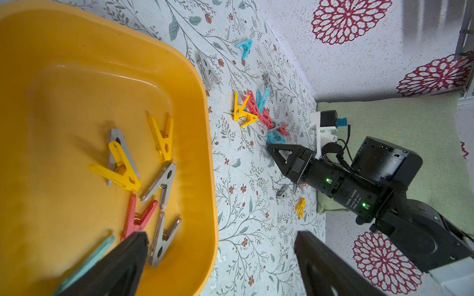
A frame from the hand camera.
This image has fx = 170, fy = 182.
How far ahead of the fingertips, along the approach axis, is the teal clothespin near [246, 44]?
roughly 36.5 centimetres

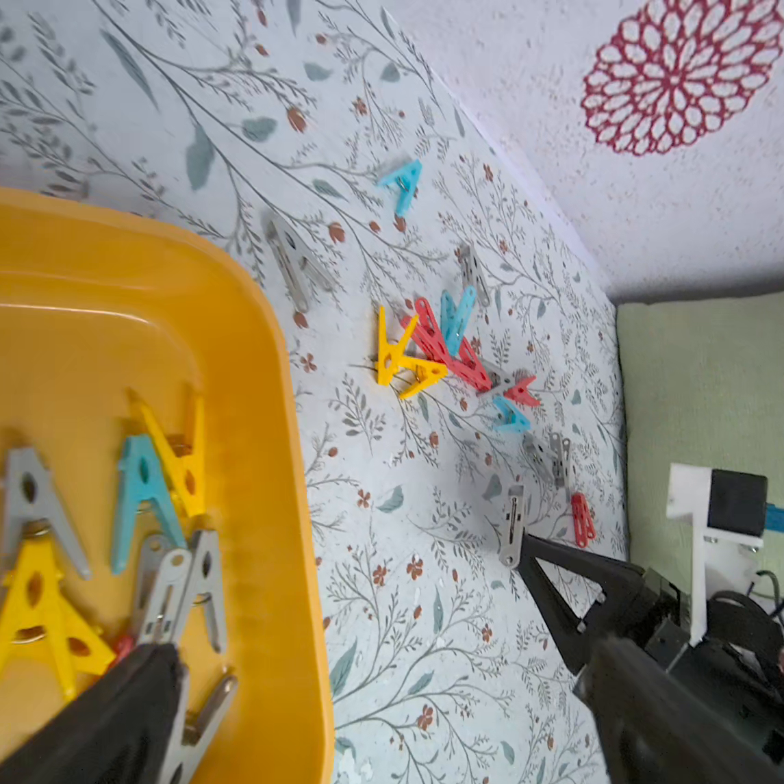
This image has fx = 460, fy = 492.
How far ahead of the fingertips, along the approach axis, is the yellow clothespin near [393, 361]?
roughly 25.0 centimetres

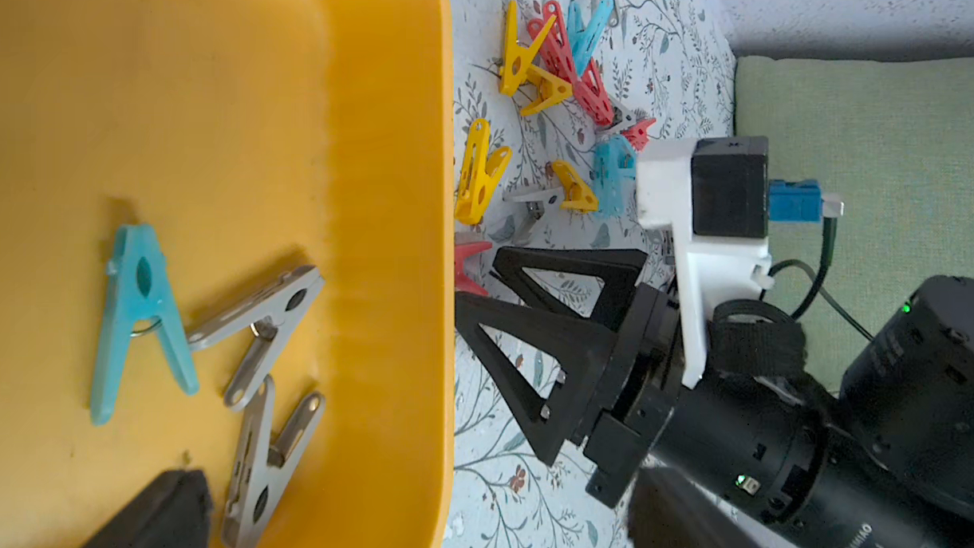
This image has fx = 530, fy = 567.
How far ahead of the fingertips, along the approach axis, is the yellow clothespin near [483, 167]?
roughly 21.2 centimetres

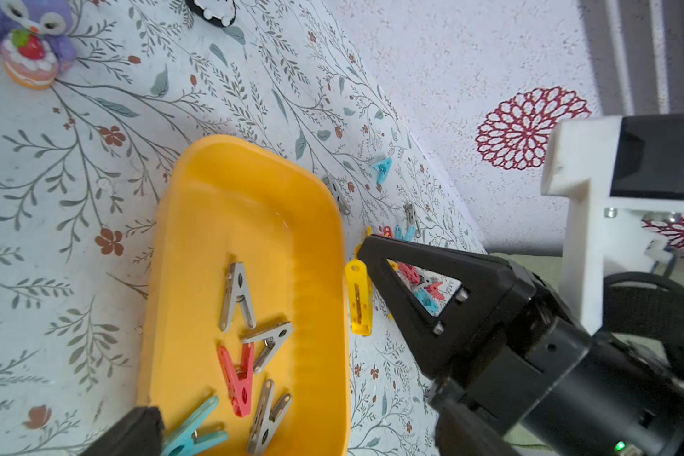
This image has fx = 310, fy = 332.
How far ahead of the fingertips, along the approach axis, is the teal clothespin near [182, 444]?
roughly 7.1 centimetres

